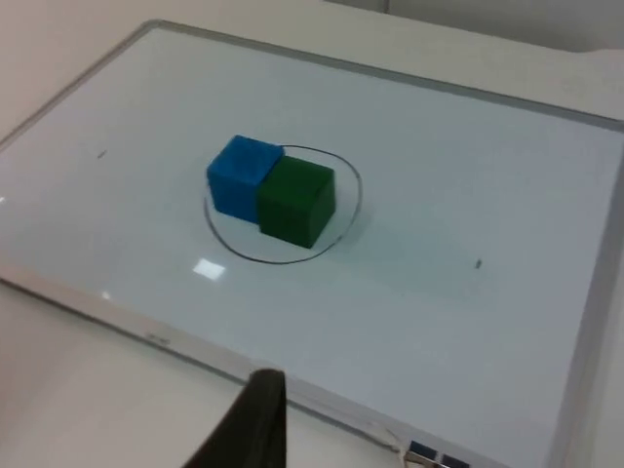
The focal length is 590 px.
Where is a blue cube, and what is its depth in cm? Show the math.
Pixel: (240, 175)
Opposite edges: (225, 213), (254, 139)
Size in the image = √((254 − 225)² + (213 − 139)²) = 79 px
Physical size ≈ 6.8 cm
Depth = focal length × physical size ÷ size in the image = 590 × 6.8 ÷ 79 = 50.8 cm
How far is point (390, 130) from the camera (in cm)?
59.4
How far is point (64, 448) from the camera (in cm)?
39.9
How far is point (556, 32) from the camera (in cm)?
70.2
